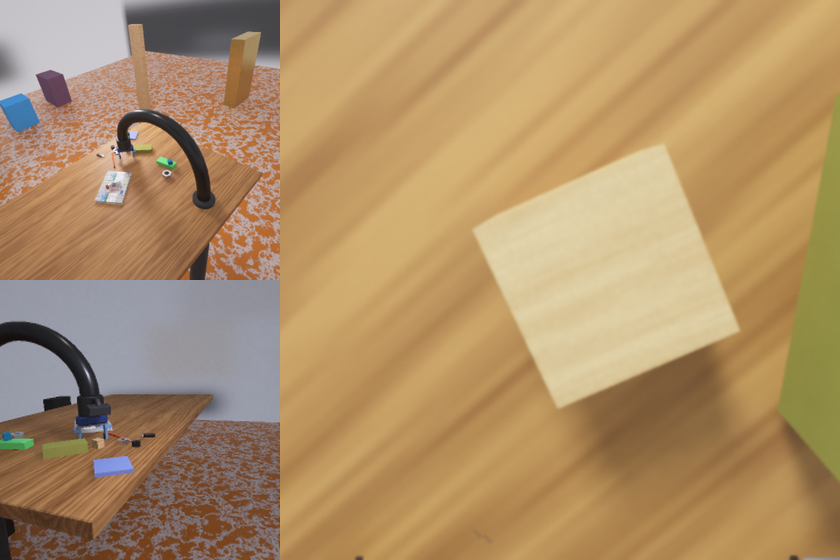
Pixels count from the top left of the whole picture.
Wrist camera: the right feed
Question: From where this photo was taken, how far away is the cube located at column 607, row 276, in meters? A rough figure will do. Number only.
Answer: 0.07

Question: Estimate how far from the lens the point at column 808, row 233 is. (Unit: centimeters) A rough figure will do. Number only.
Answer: 9

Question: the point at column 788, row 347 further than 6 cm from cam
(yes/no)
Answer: Yes

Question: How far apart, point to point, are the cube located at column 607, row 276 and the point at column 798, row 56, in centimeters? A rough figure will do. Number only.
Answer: 5

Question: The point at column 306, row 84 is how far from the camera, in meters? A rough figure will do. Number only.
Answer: 0.09

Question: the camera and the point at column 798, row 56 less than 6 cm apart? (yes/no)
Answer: No

